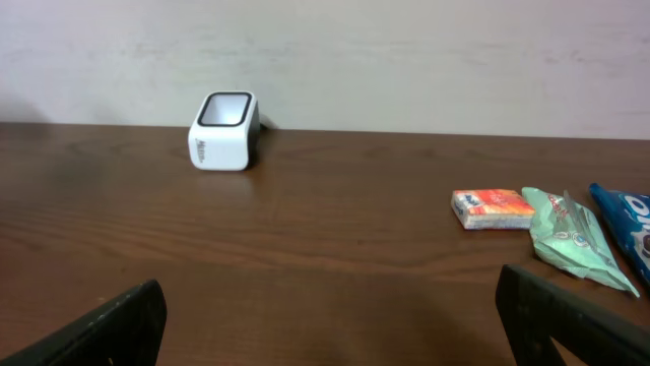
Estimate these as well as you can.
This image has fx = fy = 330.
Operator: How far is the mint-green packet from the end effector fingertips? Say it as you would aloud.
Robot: Thirty-two centimetres.
